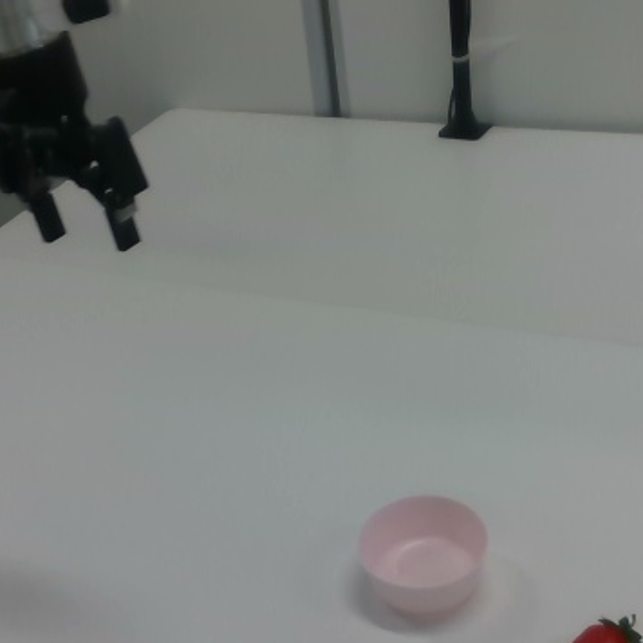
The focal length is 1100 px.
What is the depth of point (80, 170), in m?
0.841
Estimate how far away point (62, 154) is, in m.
0.840
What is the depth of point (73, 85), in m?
0.825
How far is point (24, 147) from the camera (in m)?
0.856
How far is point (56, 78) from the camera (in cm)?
81.2
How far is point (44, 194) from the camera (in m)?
0.916
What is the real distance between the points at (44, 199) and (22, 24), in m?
0.173
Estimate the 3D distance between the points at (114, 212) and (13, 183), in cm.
11.4
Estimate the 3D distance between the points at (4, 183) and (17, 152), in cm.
2.8
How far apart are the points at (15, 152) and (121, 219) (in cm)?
12.5
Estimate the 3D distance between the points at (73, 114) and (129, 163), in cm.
5.5
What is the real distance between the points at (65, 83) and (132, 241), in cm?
13.0
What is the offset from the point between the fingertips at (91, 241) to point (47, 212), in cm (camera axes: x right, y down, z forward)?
-3.9, -2.6, 1.5
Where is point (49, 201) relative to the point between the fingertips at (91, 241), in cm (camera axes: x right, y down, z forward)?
-3.8, -3.5, 1.5
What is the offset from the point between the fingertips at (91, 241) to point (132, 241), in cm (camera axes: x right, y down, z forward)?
4.0, 0.4, -3.7
